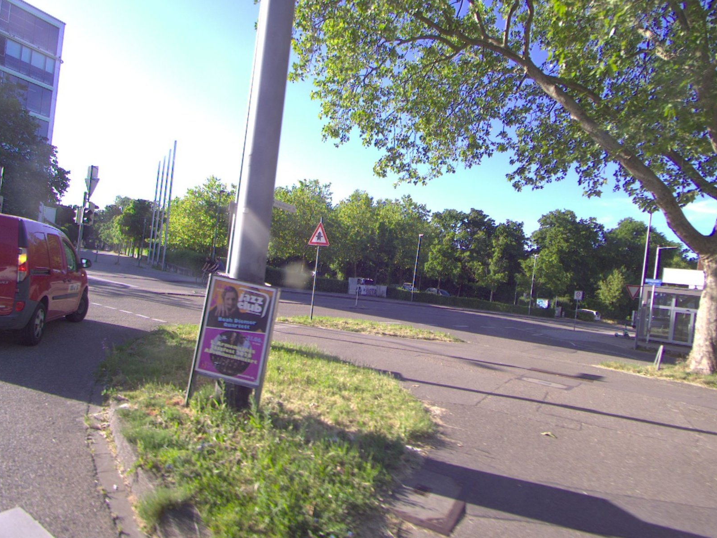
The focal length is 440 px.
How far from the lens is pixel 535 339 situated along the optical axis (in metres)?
22.3

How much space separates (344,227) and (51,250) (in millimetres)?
55430

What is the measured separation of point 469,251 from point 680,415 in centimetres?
6700

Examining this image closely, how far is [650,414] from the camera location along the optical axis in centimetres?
657

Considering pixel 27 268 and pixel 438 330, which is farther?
pixel 438 330

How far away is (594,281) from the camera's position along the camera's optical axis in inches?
2601

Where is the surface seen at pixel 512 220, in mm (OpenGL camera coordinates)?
(25505, 7732, -74058)

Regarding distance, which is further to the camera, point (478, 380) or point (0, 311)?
point (478, 380)

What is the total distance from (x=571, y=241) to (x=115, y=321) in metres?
69.3

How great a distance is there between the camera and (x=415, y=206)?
6251cm

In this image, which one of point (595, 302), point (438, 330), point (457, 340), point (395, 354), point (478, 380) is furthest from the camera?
point (595, 302)

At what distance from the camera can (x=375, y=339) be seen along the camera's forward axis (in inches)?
485

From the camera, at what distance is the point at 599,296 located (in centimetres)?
6470

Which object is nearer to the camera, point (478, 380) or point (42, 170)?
point (478, 380)

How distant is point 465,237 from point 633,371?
2395 inches

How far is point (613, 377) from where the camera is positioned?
10.1 meters

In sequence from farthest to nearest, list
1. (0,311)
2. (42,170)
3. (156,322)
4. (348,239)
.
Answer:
(348,239) → (42,170) → (156,322) → (0,311)

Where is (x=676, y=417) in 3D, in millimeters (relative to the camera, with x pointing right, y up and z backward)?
(4676, -2103, -6568)

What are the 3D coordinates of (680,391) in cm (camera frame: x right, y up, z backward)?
(663, -243, -920)

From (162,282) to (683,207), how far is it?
2425cm

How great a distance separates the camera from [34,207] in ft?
140

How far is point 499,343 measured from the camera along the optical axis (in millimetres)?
17398

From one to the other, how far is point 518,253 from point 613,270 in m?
13.3
